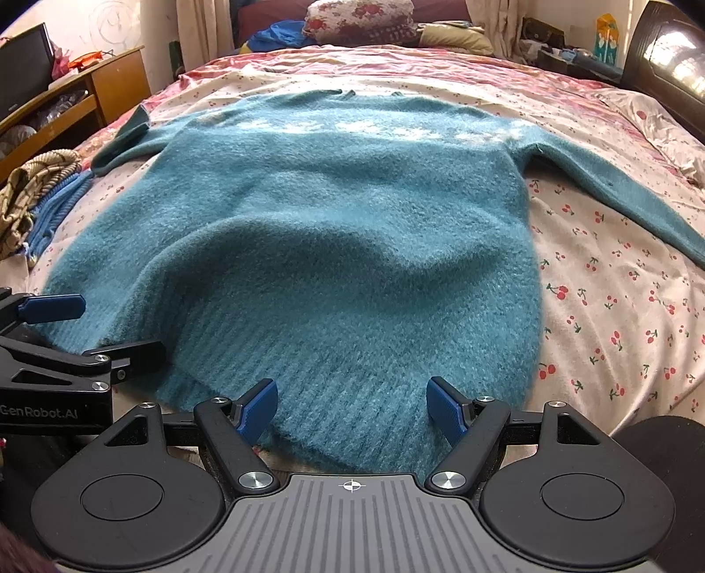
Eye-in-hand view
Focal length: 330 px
Prompt: the camera and the spot at (338, 33) more than 3000 millimetres apart? (Y/N)
Response: N.

Prompt: Could you estimate how far the spot at (580, 340) is from the camera?
Response: I'd estimate 196 millimetres.

Prompt: how far away is the spot at (129, 365) from the spot at (550, 409)
Response: Roughly 174 millimetres in a straight line.

Prompt: Find the depth of the spot at (129, 365).
Response: That's 131 millimetres.

Prompt: what is distance between the spot at (483, 158) and the spot at (338, 33)
Response: Just about 1638 millimetres.

Prompt: Find the depth of the spot at (417, 121).
Response: About 381 millimetres.

Prompt: How far back from the spot at (550, 409) is the spot at (342, 297) along the optical axis?
Response: Around 128 millimetres deeper.

